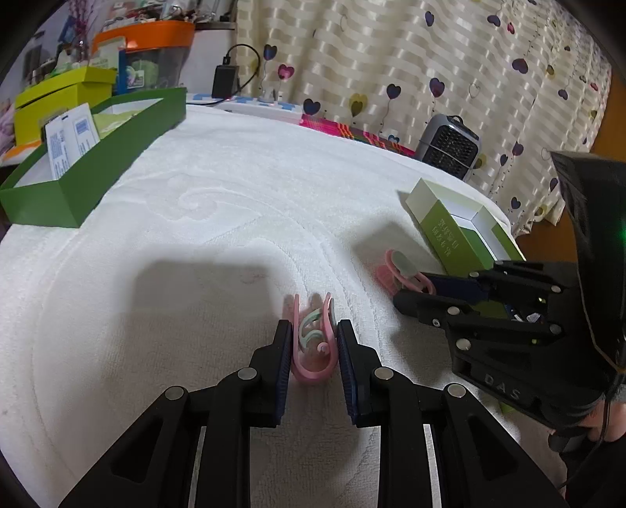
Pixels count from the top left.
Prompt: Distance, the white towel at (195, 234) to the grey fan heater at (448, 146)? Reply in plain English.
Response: Straight-line distance, the white towel at (195, 234) to the grey fan heater at (448, 146): 43.2 centimeters.

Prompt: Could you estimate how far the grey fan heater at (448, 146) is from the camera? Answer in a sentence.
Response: Measured from the camera, the grey fan heater at (448, 146) is 35.0 centimeters away.

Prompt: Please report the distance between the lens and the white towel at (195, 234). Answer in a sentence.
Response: The white towel at (195, 234) sits 14.4 centimeters from the camera.

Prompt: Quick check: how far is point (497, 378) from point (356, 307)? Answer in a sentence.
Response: Measured point to point, point (497, 378) and point (356, 307) are 9.5 centimeters apart.

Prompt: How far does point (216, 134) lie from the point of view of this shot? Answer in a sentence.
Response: Point (216, 134) has a depth from the camera of 24.0 centimeters.

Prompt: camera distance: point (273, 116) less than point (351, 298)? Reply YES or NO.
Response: NO

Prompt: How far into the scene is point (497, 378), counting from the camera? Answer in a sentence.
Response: The distance between the lens and point (497, 378) is 7.0 centimeters.

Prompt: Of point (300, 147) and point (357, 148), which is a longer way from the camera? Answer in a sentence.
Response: Looking at point (300, 147) and point (357, 148), the one further back is point (357, 148).

